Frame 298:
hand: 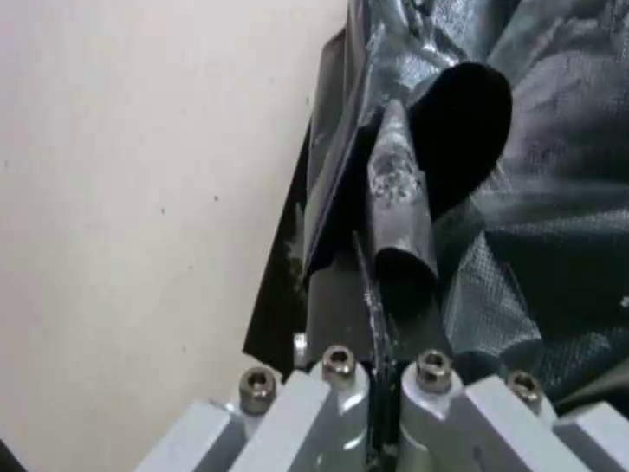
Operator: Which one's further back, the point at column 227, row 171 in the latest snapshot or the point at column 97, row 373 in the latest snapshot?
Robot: the point at column 97, row 373 in the latest snapshot
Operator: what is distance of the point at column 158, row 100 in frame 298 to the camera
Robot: 45.7 cm
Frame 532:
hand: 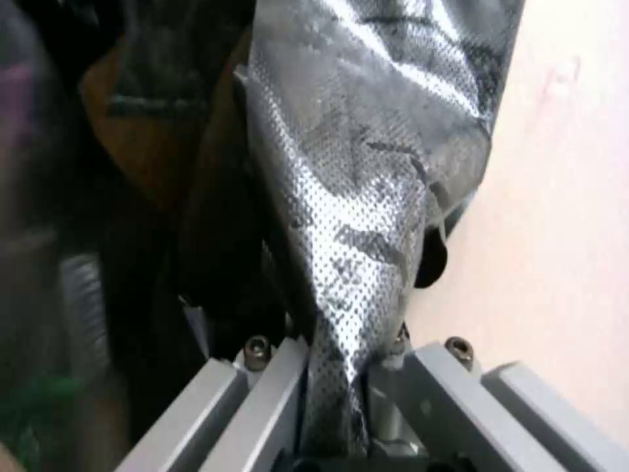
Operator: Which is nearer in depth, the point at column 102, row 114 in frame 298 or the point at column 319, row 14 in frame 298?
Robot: the point at column 319, row 14 in frame 298
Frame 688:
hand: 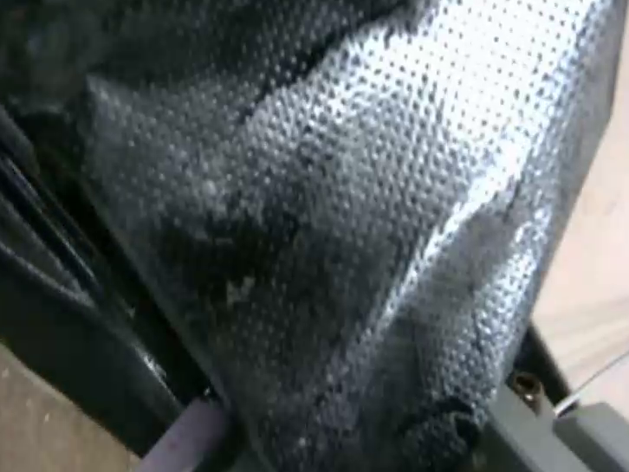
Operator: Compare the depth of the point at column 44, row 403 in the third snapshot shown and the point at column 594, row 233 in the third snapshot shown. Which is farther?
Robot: the point at column 594, row 233 in the third snapshot shown
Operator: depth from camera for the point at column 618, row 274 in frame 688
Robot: 50.9 cm
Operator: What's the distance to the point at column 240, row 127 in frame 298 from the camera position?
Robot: 41.8 cm
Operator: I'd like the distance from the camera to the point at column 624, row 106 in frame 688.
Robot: 44.4 cm
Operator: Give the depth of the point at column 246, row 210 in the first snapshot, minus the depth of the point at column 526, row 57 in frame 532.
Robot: 9.1 cm
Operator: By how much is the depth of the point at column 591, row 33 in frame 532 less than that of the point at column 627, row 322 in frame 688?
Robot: 20.8 cm
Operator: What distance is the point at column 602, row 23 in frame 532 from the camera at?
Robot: 31.3 cm
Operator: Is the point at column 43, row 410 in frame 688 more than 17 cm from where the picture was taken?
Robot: yes
